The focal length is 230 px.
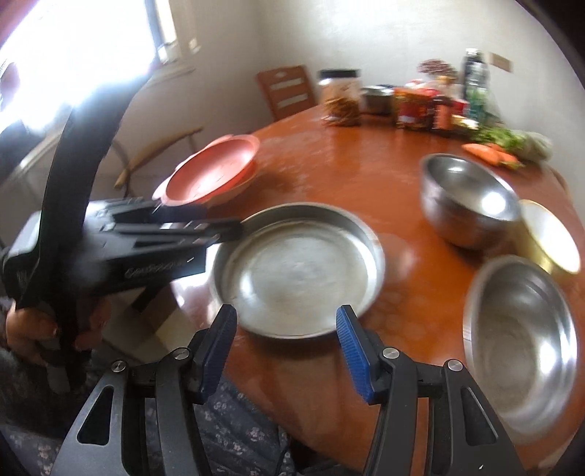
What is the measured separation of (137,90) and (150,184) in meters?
1.015

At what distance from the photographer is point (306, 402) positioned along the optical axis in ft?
0.395

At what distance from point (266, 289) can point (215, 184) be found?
183 millimetres

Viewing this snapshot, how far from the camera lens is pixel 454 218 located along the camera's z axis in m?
0.146

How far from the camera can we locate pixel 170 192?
0.930 feet

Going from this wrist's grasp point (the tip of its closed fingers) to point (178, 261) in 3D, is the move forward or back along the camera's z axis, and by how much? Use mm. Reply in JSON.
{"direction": "back", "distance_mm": 24}

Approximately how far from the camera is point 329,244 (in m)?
0.202

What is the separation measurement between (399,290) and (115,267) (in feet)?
0.620

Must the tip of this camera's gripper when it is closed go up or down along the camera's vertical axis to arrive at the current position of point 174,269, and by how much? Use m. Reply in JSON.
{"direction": "up", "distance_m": 0.027}

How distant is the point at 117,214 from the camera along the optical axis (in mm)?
132

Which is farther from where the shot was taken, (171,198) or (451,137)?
(451,137)

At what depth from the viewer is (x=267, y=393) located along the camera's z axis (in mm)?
128

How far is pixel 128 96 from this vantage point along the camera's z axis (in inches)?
2.51

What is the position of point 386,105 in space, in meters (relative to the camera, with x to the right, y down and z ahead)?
(0.260, -0.383, 0.470)

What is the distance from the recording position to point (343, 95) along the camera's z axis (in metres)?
0.392

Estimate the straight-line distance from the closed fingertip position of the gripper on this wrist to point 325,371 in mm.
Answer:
50

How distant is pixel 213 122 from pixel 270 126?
74.5cm

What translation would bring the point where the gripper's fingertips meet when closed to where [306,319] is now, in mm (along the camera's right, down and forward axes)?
(12, 14, 28)

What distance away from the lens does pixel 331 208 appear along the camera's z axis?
20.6cm

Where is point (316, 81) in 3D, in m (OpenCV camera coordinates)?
(0.169, -1.043, 1.106)

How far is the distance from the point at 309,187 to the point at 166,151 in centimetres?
92.5

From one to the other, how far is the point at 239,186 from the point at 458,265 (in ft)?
0.829

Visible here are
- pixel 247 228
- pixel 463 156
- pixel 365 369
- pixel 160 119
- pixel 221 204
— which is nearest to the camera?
pixel 365 369

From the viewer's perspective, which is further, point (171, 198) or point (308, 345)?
point (171, 198)

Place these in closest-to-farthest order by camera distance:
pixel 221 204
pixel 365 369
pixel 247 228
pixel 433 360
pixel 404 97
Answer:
pixel 365 369 < pixel 433 360 < pixel 247 228 < pixel 221 204 < pixel 404 97

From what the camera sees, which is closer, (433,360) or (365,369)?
(365,369)

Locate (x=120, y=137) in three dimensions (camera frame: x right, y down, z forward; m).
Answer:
(-0.712, -0.473, 0.668)
